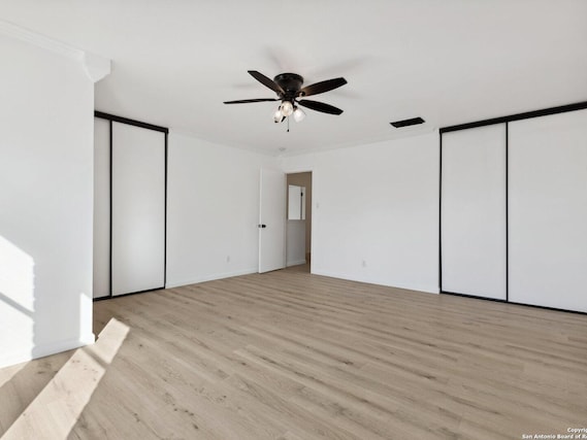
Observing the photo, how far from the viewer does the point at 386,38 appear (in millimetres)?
2538

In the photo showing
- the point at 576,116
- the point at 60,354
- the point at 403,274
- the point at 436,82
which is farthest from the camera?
the point at 403,274

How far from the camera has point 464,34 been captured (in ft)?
8.21

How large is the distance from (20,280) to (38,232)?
40 centimetres

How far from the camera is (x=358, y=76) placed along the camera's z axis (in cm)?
321

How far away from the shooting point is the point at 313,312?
3961mm

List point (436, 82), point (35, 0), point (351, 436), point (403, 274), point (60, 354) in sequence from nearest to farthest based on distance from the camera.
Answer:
point (351, 436) → point (35, 0) → point (60, 354) → point (436, 82) → point (403, 274)

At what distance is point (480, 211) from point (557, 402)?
3166 mm

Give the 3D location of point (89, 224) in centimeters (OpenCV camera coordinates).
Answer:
(-187, 4, 277)

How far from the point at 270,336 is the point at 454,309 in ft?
8.51

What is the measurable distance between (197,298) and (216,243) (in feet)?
4.93

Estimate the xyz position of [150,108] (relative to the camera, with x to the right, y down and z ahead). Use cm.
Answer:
(-194, -150, 412)

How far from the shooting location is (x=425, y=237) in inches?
207

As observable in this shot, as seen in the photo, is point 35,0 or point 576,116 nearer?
point 35,0

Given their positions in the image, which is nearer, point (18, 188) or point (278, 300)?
point (18, 188)

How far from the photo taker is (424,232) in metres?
5.27

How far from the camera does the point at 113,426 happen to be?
68.1 inches

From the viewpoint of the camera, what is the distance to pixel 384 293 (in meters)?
5.07

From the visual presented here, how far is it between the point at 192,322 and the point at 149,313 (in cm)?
66

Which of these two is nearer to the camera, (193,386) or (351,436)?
(351,436)

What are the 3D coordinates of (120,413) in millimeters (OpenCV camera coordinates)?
(-1049, 1172, 1838)

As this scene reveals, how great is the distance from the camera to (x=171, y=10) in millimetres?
2166

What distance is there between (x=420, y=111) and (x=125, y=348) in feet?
14.7
